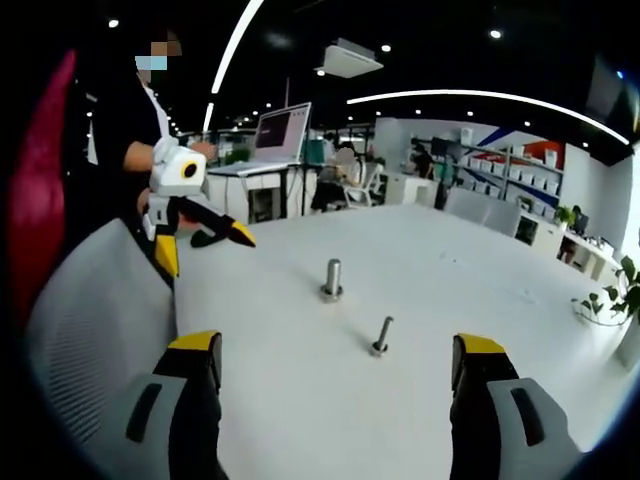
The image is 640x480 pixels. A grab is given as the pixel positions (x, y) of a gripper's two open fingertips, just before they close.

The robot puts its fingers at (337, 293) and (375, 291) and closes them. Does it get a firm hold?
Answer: No

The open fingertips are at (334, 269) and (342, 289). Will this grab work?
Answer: Yes

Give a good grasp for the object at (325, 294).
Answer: [[317, 274], [349, 283]]

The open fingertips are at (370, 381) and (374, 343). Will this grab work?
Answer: No

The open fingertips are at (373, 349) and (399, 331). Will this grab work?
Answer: Yes

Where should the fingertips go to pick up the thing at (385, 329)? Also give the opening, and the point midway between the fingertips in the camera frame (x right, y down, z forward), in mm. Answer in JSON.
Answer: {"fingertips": [[363, 334], [403, 341]], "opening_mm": 48, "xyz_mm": [62, 107, 219]}

